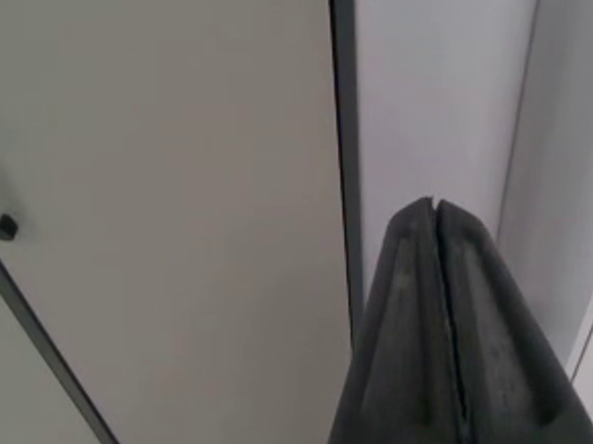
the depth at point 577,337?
463 millimetres

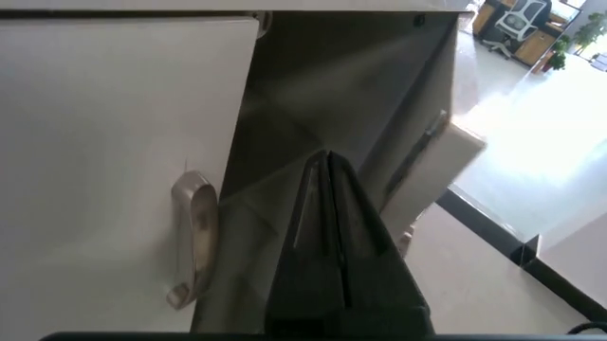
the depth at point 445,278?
1092 millimetres

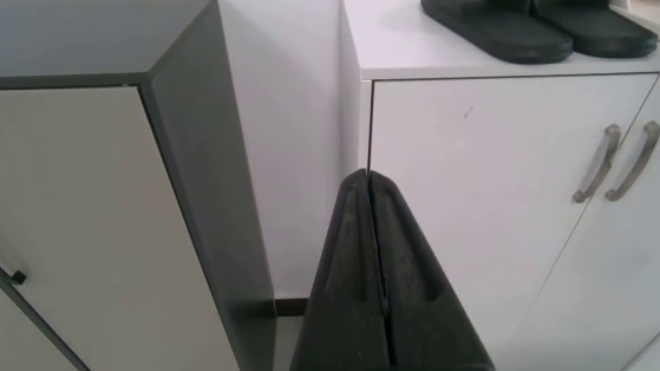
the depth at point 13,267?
402 millimetres

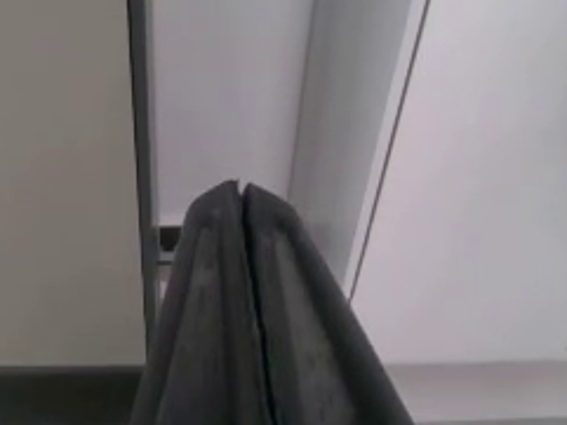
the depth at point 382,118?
531 millimetres

